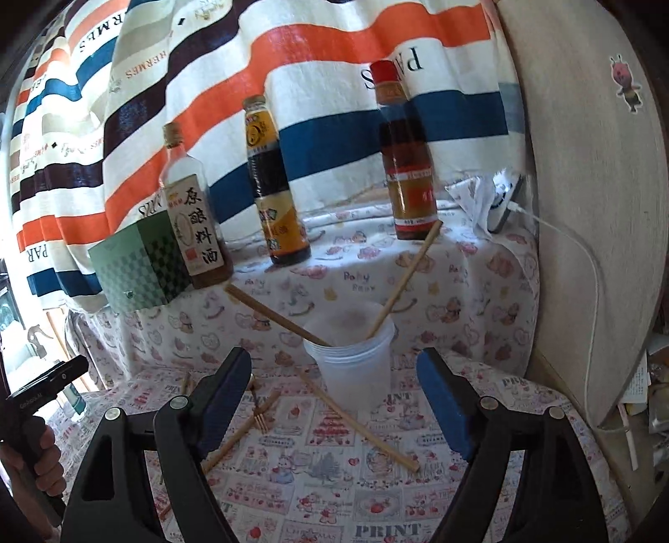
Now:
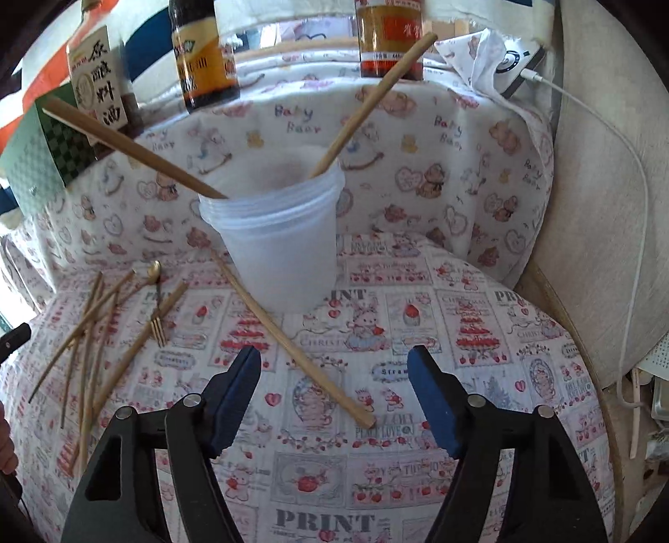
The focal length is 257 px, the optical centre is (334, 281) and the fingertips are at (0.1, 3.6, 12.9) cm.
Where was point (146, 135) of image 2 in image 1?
[244, 281]
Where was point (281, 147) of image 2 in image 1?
[349, 301]
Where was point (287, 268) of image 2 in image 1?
[361, 383]
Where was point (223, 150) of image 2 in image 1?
[307, 301]
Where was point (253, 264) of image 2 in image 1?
[339, 382]
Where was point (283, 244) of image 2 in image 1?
[358, 370]
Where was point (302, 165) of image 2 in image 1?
[365, 315]
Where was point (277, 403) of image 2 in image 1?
[356, 463]
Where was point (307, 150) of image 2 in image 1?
[367, 305]
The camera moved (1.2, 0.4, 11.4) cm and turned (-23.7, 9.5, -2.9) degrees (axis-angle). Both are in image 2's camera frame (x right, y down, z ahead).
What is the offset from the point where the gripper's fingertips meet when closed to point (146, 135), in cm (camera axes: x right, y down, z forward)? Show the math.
Same point in image 1: (244, 281)
Lens distortion: too large to triangulate
Depth by eye ≈ 16.7 cm
Right of the camera ≈ -18.2 cm
Down from the camera ≈ -14.2 cm
Offset = (right, down, depth) - fingertips = (-18.2, -14.2, 16.7) - (0.1, 3.6, 12.9) = (-18.3, -17.8, 3.8) cm
If I closed now, would that point be between the fingertips? no
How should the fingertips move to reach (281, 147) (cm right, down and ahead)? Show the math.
Same point in image 1: (349, 301)
Lens distortion: too large to triangulate
Depth by eye ≈ 19.0 cm
Right of the camera ≈ -4.4 cm
Down from the camera ≈ -11.2 cm
Offset = (right, down, depth) - fingertips = (-4.4, -11.2, 19.0) - (0.1, 3.6, 12.9) = (-4.5, -14.8, 6.1) cm
If I closed now, would that point be between the fingertips? no
